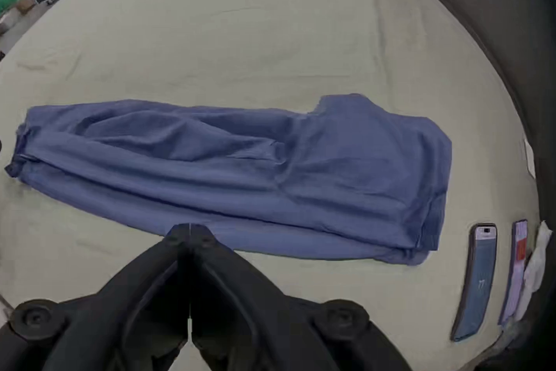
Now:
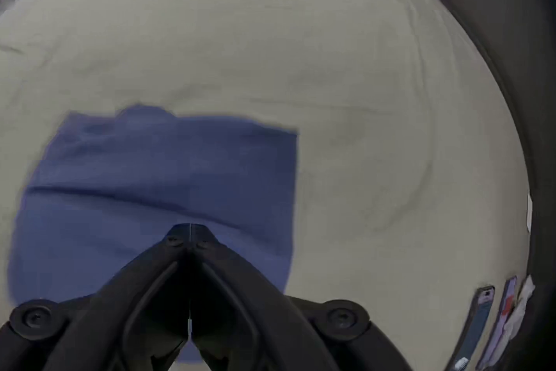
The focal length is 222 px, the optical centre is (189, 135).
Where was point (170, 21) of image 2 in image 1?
[170, 36]
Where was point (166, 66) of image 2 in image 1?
[169, 68]
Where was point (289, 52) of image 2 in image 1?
[258, 46]
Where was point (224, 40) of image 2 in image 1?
[210, 45]
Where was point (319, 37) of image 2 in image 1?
[283, 32]
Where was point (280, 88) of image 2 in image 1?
[249, 71]
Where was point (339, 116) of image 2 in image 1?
[294, 83]
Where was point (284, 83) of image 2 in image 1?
[252, 68]
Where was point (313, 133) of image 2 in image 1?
[273, 97]
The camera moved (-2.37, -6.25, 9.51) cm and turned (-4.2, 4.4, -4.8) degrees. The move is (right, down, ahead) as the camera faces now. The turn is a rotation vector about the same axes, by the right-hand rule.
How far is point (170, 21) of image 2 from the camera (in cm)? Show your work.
Same point in image 1: (170, 36)
Lens distortion: too large to triangulate
Depth by eye ~ 33.0 cm
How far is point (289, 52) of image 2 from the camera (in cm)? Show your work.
Same point in image 1: (258, 46)
Lens distortion: too large to triangulate
Depth by eye ~ 25.5 cm
